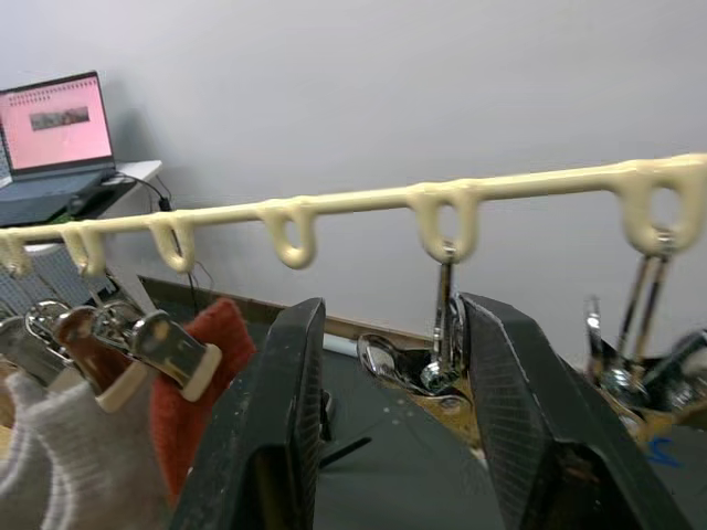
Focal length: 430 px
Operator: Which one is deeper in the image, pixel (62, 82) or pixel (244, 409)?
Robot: Pixel (62, 82)
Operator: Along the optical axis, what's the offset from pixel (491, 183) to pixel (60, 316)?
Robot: 0.035 meters
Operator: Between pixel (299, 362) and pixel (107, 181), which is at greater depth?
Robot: Pixel (107, 181)
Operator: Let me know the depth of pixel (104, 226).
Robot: 0.145 meters
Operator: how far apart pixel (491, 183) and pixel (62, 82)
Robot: 1.246 meters
